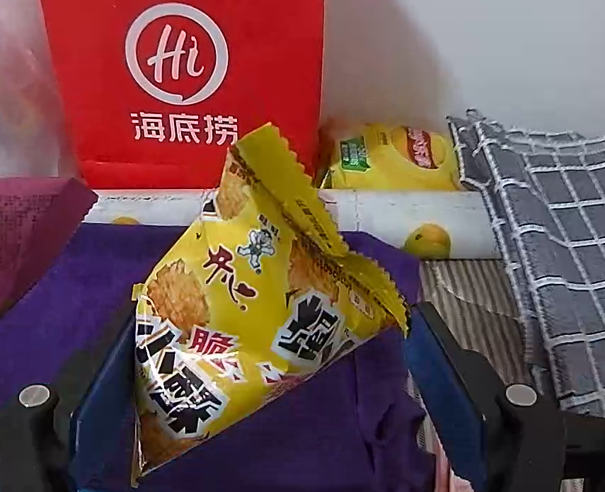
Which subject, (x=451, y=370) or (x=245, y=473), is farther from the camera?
(x=245, y=473)

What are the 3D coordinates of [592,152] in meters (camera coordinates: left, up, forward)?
(-0.312, 0.089, 0.382)

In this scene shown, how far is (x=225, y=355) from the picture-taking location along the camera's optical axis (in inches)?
3.53

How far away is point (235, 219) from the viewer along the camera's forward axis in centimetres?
8.8

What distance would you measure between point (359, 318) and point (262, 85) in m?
0.257

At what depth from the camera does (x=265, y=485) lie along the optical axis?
0.211 metres

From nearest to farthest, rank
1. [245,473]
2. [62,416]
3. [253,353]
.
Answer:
[62,416] < [253,353] < [245,473]

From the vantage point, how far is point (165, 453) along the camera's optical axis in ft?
0.311

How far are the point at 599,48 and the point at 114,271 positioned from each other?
21.79 inches

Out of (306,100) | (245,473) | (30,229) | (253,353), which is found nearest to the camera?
(253,353)

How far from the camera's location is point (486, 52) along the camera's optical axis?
39.3 centimetres

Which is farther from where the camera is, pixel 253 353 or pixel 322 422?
pixel 322 422

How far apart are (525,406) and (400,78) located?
0.408 meters

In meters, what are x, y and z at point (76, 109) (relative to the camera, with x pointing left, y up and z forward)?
(0.199, 0.116, 0.331)

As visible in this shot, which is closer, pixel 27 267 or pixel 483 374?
pixel 483 374

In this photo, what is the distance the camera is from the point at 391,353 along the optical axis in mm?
261

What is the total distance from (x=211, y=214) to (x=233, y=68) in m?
0.247

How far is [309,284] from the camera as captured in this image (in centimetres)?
9.0

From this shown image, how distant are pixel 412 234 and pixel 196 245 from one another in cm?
27.2

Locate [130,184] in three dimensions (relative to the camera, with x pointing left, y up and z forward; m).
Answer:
(0.159, 0.055, 0.379)

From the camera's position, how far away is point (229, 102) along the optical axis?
32.2 cm

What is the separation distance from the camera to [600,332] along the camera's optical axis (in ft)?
0.864

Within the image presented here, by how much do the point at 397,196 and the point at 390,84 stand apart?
14.3cm
